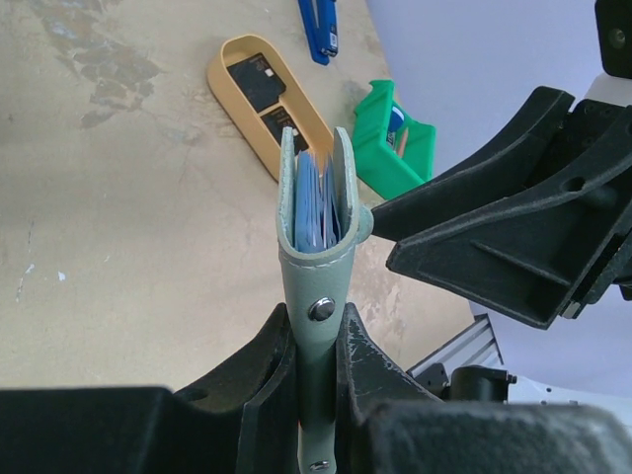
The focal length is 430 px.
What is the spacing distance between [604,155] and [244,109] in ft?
1.30

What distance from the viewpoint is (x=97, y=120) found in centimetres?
41.0

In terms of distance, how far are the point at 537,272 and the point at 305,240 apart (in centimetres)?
13.0

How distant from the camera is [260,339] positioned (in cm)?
10.5

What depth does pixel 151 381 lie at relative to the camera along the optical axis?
0.38 metres

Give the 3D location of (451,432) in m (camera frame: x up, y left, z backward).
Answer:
(-0.014, -0.010, -0.030)

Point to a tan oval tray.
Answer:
(216, 79)

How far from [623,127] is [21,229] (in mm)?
401

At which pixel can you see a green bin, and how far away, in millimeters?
(377,138), 587 millimeters

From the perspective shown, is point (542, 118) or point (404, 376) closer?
point (404, 376)

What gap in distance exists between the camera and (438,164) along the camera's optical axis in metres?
0.80

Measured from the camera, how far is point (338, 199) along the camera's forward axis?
11.3cm

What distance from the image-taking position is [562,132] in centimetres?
20.4

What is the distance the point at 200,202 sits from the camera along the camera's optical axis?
45.8cm

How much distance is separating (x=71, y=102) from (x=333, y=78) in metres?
0.40

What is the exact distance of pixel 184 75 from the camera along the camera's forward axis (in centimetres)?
48.9

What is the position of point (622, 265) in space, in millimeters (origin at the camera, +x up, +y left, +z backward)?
(-13, -139, -181)

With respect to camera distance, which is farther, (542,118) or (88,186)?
(88,186)
